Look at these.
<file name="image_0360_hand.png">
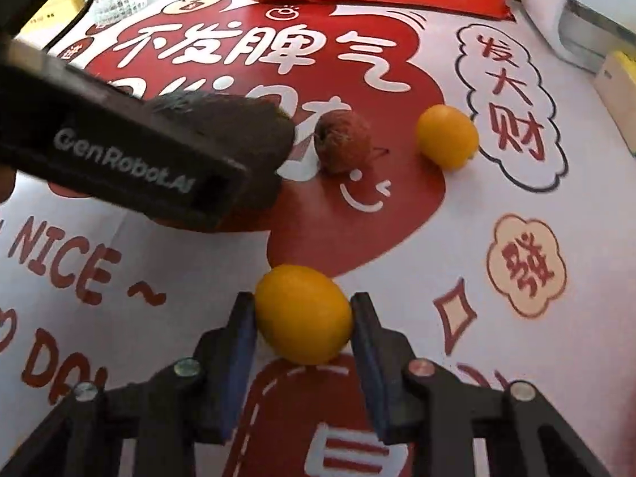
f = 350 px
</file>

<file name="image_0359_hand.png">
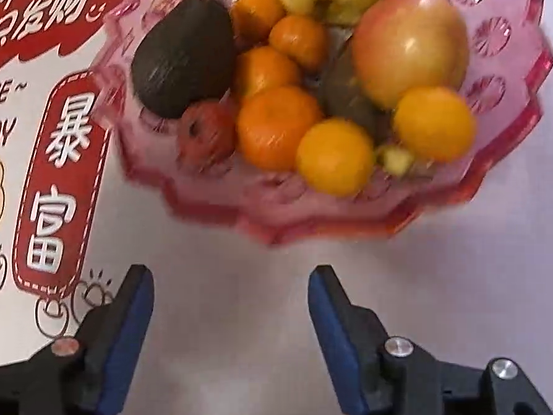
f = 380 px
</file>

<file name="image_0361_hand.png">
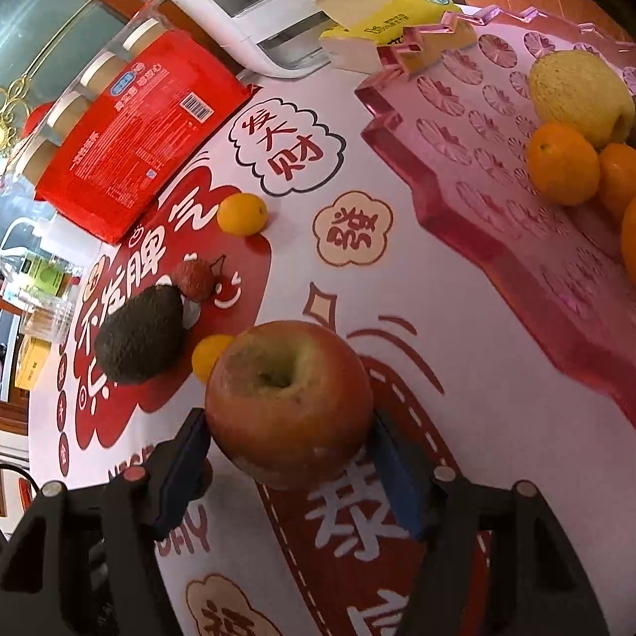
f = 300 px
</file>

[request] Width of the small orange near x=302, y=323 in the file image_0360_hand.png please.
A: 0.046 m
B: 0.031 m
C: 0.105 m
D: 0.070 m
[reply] B: 0.031 m
